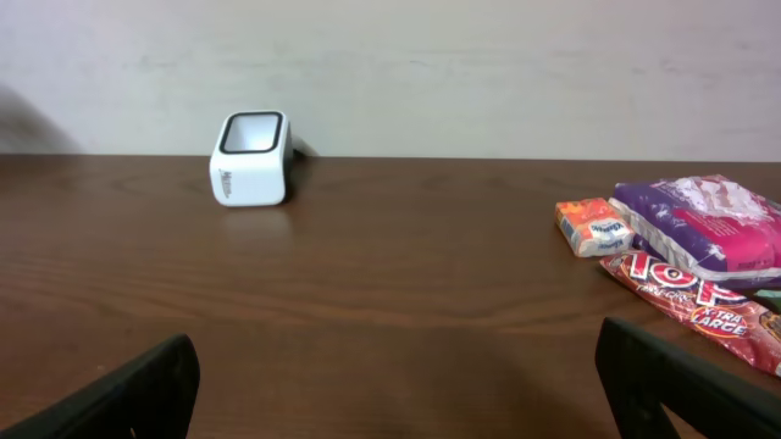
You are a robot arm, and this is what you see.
- How far must I translate sideways so my jaws align with the red snack bar at x=734, y=321?
Options: right by 26.0 cm | left by 26.0 cm
- right by 26.0 cm
